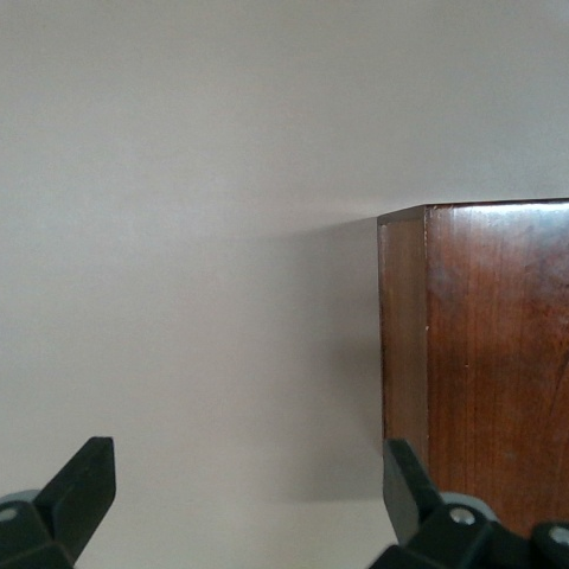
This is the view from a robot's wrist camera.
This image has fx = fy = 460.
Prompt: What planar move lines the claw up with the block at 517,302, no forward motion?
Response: Right by 231 mm, then up by 27 mm

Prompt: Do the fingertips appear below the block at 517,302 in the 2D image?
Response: Yes

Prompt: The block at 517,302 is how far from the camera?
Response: Approx. 422 mm

